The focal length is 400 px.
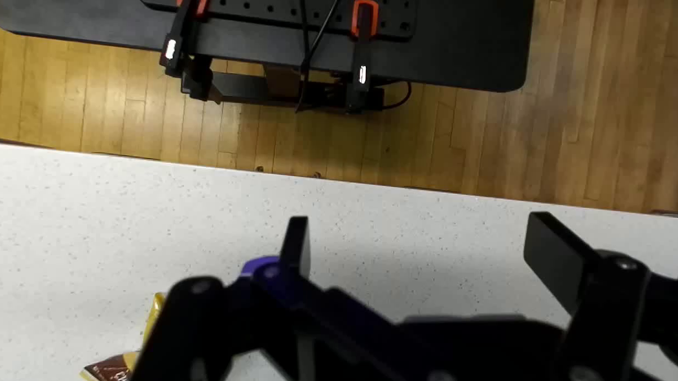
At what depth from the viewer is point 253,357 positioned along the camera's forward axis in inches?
18.41

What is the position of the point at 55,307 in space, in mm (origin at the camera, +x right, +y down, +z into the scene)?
(-307, 126, 440)

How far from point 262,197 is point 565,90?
1.342 metres

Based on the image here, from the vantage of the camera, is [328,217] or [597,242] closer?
[328,217]

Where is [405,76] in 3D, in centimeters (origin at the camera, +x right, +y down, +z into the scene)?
(7.8, -13.5, 47.1)

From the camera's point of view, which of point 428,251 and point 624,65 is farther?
point 624,65

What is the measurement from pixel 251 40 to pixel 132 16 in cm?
12.7

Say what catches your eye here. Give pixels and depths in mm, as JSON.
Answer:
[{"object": "packet", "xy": [111, 370], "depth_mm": 439}]

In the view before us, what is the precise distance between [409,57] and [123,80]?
1095mm

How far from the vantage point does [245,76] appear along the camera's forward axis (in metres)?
1.204

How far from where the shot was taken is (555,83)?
1397mm

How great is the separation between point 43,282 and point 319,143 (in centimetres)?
95.5

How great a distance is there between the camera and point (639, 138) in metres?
1.448

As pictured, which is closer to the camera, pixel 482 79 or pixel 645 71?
pixel 482 79

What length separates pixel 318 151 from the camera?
1322mm

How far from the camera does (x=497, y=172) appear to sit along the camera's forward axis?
4.579 ft

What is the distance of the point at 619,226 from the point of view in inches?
20.13

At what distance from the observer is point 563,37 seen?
4.556ft
